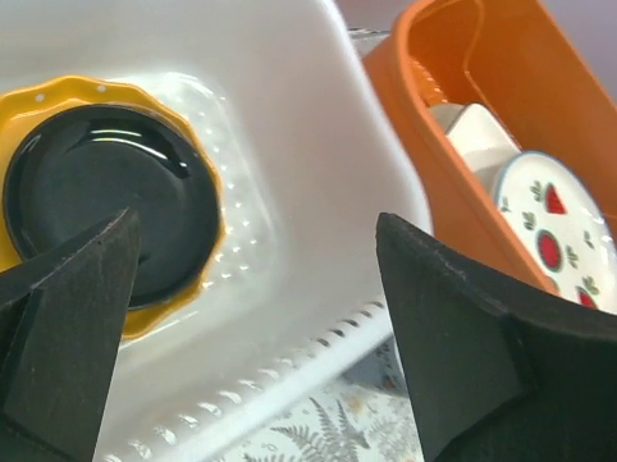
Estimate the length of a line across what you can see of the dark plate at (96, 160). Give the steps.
Real span ~ 15.0 cm
Edges: (14, 154), (214, 245)
Apparent span = sqrt((214 - 14)**2 + (245 - 154)**2) = 220 px
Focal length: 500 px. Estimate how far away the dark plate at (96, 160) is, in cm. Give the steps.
Distance = focal length * real span / apparent span = 500 * 15.0 / 220 = 34.1 cm
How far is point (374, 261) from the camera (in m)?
0.345
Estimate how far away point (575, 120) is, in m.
0.539
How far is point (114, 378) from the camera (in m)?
0.342
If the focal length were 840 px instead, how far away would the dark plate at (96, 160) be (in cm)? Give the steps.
Distance = focal length * real span / apparent span = 840 * 15.0 / 220 = 57.3 cm
